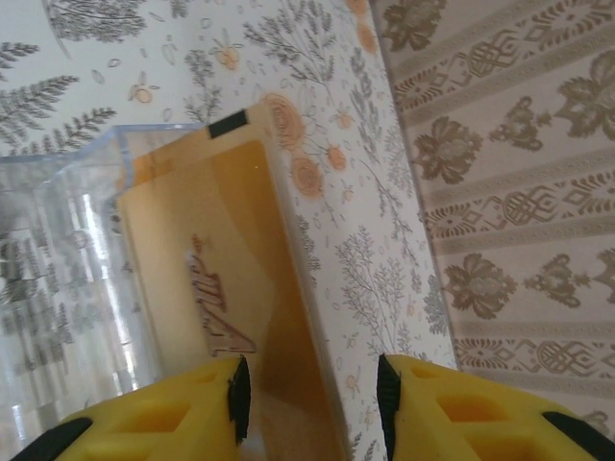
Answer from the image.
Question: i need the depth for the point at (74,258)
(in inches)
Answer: It's roughly 6.3 inches from the lens.

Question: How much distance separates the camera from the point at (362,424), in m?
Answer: The point at (362,424) sits about 0.264 metres away.

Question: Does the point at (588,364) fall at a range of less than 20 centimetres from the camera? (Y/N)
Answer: N

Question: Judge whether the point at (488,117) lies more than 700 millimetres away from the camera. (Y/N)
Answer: N

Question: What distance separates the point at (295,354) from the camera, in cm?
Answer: Approximately 9.4 centimetres.

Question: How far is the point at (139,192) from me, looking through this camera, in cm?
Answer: Roughly 10.0 centimetres from the viewpoint.

